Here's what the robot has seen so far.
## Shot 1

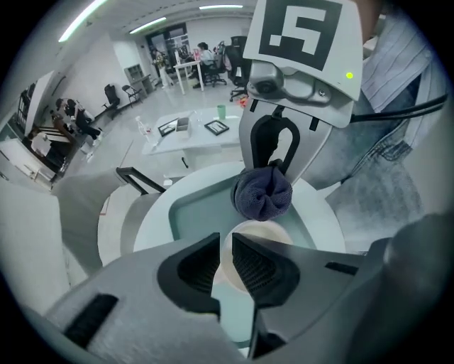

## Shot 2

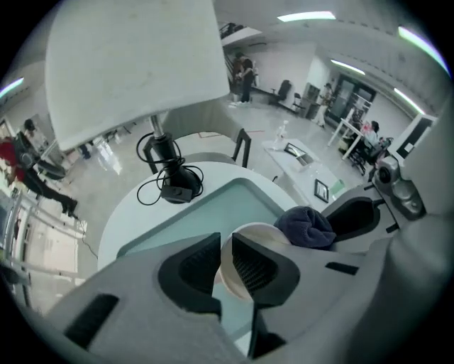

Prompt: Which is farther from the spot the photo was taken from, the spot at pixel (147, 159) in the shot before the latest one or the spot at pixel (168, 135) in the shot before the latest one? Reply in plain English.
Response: Farther: the spot at pixel (147, 159) in the shot before the latest one

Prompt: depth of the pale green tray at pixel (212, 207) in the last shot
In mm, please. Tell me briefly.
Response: Somewhere near 224 mm.

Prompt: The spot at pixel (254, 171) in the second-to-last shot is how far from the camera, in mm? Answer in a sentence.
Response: The depth is 122 mm.

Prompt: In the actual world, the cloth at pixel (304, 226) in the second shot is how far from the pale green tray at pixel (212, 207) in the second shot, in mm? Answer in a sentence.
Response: It comes to 176 mm.

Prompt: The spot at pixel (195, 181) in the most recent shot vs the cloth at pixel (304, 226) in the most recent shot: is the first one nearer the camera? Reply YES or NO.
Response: NO.

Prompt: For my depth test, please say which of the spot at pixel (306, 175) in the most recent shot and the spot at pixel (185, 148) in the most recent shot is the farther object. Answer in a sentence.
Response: I think the spot at pixel (185, 148) in the most recent shot.

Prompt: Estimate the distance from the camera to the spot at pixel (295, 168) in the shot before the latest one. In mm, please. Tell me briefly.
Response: Estimated at 100 mm.

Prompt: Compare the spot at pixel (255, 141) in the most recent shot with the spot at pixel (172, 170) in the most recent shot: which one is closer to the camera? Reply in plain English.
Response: The spot at pixel (172, 170) in the most recent shot, by the look of it.

